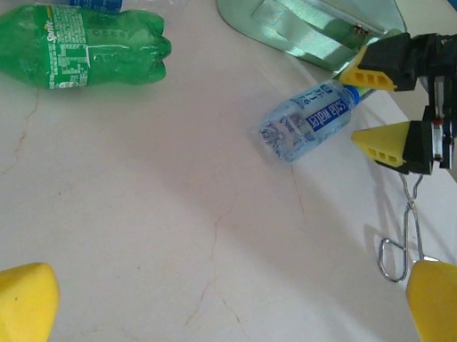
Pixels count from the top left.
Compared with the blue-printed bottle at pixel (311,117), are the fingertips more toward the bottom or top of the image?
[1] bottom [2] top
[1]
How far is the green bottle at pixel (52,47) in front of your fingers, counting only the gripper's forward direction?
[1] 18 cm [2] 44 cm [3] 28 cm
[1]
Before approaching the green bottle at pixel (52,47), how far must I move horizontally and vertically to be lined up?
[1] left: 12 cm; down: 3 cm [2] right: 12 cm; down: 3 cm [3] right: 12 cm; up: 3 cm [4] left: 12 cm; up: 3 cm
[4]
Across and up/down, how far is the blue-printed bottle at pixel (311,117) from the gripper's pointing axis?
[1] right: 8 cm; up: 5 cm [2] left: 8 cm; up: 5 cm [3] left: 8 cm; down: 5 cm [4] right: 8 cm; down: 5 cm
[4]
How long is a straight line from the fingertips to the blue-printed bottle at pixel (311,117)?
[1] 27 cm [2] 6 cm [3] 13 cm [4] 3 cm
[1]
